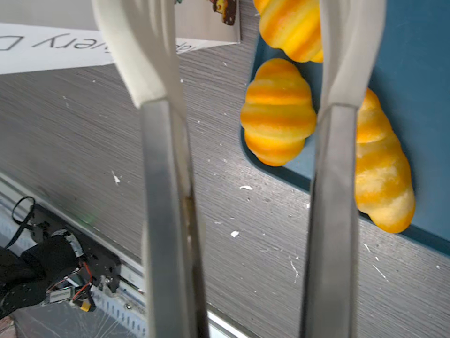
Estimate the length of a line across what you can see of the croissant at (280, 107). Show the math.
Real size ≈ 7.5 cm
Opposite edges: (251, 151), (301, 77)
Size in pixels = √((301 − 251)² + (151 − 77)²) = 89 px
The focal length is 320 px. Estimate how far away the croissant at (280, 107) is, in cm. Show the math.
Distance = focal length × real size ÷ size in pixels = 320 × 7.5 ÷ 89 = 27.0 cm
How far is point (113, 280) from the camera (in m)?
0.48
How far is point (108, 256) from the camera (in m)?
0.48
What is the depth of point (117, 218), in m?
0.46
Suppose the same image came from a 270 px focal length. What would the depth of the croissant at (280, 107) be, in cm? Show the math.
Distance = focal length × real size ÷ size in pixels = 270 × 7.5 ÷ 89 = 22.8 cm
